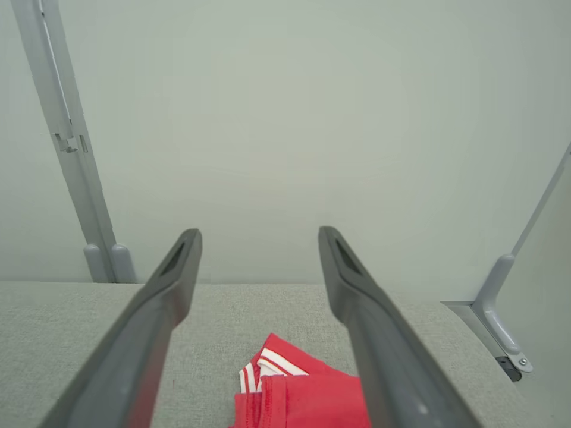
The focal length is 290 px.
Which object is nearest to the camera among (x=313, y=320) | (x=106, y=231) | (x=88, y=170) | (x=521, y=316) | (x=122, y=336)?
(x=122, y=336)

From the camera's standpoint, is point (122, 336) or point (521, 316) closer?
point (122, 336)

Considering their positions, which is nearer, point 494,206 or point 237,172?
point 237,172

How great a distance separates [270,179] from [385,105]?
257mm

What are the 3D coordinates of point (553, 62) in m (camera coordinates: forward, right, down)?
(0.563, 0.486, -0.275)

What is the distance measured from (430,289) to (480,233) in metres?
0.185

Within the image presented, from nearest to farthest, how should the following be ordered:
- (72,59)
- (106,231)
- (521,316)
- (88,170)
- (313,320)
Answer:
(313,320) → (72,59) → (88,170) → (106,231) → (521,316)

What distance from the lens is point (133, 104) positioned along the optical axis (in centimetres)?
52.1

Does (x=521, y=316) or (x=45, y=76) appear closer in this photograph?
(x=45, y=76)

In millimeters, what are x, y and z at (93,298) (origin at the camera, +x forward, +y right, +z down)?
(375, -265, 117)

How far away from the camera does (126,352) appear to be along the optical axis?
0.062 meters

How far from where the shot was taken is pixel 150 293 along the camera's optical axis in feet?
0.254

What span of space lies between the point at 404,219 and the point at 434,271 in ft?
0.623

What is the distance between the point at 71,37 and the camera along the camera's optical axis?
0.457 metres

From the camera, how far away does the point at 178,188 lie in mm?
612

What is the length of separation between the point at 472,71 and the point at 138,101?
0.614 meters

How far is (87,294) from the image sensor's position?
1.254 feet

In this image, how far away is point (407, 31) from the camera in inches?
20.30

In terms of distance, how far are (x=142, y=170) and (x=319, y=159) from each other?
0.369 m

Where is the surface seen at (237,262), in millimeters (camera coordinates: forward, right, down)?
(720, -120, 120)

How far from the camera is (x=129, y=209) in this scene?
627mm

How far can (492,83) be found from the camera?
0.572m

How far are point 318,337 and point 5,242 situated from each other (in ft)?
2.573
